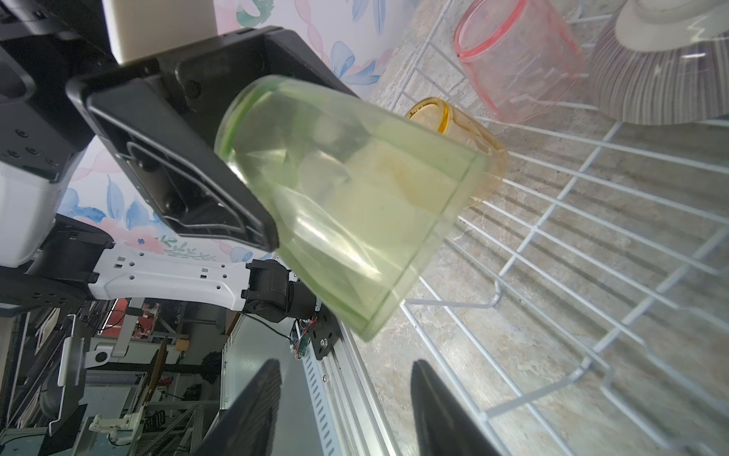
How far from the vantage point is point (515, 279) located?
243 millimetres

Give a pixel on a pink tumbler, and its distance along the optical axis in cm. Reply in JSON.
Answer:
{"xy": [516, 67], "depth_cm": 21.5}

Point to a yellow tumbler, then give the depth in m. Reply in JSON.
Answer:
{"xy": [465, 130], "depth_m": 0.229}

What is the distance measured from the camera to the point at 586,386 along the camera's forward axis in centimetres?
18.6

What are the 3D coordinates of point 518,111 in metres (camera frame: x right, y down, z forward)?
(0.167, -0.105, 0.246)

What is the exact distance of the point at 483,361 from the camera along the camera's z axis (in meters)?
0.245

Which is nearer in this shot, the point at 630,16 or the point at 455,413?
the point at 455,413

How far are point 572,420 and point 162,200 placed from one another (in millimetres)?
296

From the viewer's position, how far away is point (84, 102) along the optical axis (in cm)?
9.3

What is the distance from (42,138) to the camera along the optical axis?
0.159 meters

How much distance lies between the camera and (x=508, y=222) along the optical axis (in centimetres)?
26.4

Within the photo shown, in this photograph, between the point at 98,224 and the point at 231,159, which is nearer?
the point at 231,159

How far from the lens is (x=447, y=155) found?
7.1cm

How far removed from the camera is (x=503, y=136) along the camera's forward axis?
0.297m

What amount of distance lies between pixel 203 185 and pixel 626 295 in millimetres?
276

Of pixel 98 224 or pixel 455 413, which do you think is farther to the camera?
pixel 98 224

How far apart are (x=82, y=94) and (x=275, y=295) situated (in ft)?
1.183

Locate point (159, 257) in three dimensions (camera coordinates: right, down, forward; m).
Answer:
(-0.279, 0.041, 0.385)

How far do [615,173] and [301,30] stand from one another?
1.939 feet
